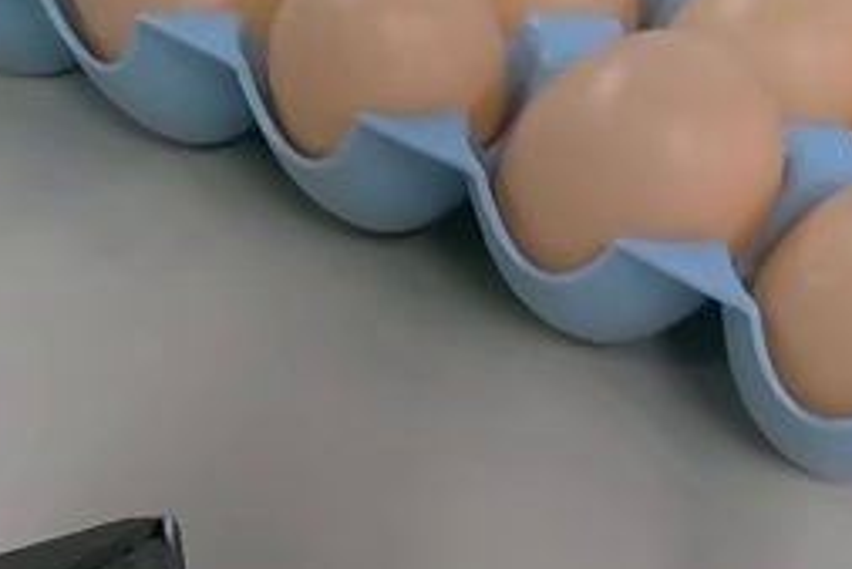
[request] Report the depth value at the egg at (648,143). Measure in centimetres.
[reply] About 20.7 centimetres.
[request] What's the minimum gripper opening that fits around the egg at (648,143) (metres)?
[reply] Around 0.045 metres, I'd say.
